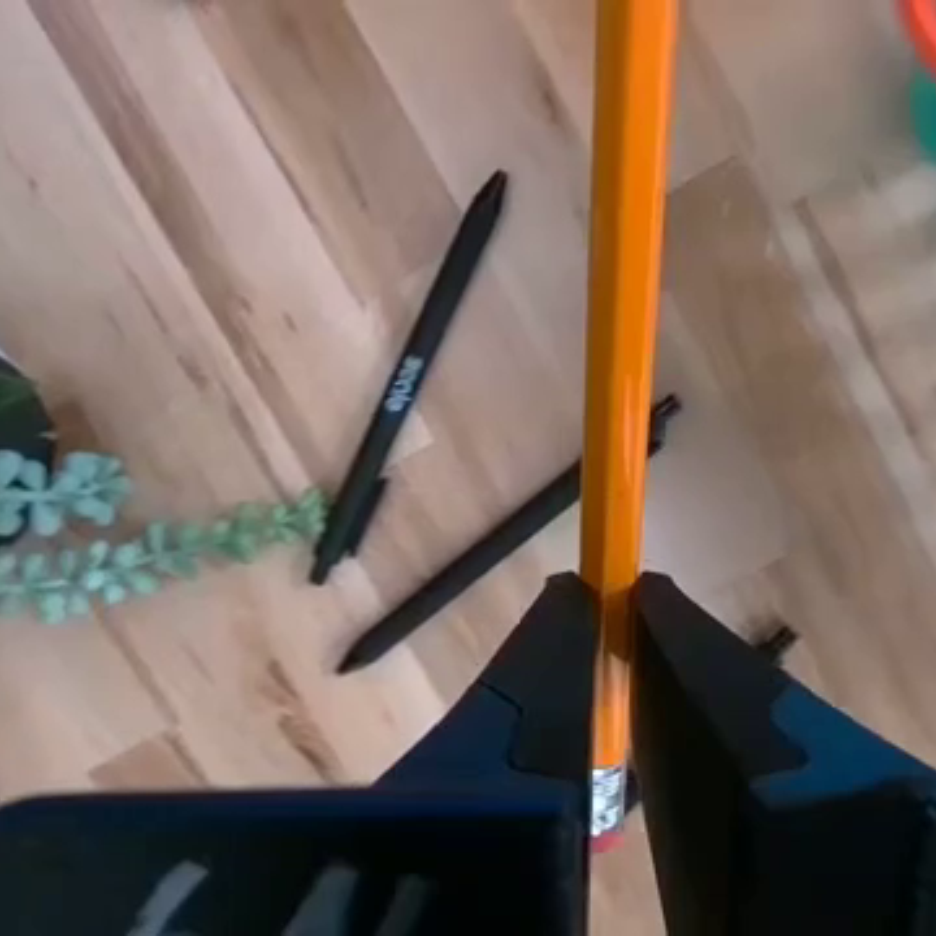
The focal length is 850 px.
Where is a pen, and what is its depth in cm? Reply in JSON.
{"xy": [360, 484], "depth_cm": 27.2}
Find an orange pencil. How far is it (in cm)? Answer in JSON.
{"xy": [620, 261], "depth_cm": 8.8}
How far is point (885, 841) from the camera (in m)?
0.041
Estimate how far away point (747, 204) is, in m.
0.255
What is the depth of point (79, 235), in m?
0.274
